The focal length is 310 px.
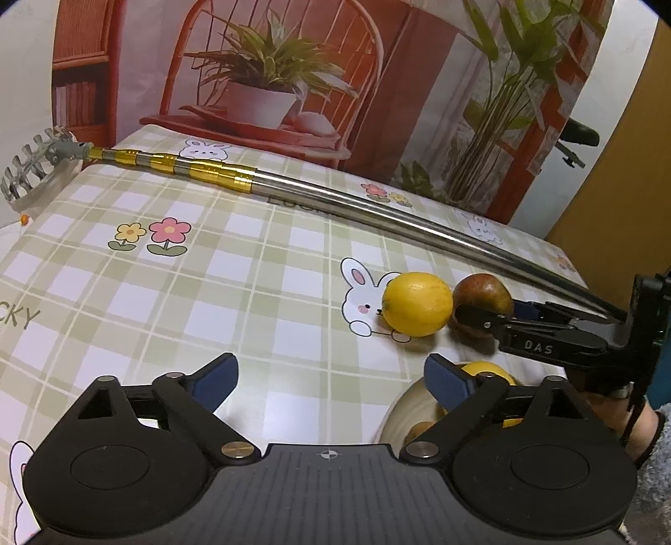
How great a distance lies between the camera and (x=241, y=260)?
274mm

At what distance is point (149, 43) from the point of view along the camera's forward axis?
40.3 centimetres

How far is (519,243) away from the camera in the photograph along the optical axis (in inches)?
20.52

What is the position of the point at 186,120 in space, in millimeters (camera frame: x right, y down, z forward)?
(-303, -343, 550)

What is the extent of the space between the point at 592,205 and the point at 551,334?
600 millimetres

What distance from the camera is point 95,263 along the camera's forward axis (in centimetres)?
21.6

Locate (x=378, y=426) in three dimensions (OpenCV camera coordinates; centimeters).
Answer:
(3.4, 10.1, 20.2)

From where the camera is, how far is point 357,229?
365 millimetres

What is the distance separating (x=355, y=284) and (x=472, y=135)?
563mm

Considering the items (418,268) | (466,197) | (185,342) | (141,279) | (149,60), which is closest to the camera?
(185,342)

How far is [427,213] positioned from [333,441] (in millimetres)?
383

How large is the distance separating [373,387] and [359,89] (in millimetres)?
570

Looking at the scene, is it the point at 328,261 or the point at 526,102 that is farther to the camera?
the point at 526,102

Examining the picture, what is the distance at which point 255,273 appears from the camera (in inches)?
10.60

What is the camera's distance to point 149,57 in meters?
0.42

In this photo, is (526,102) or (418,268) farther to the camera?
(526,102)

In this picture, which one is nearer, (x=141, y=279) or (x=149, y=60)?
(x=141, y=279)

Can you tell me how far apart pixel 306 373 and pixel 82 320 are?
0.18m

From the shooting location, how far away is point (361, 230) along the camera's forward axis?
367 mm

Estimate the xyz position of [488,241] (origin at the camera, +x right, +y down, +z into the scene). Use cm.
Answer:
(26.7, -6.9, 47.5)

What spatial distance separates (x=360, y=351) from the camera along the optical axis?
24.5cm

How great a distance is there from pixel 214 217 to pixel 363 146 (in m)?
0.46

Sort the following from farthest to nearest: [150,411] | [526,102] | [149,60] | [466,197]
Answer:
[466,197] > [526,102] > [149,60] > [150,411]
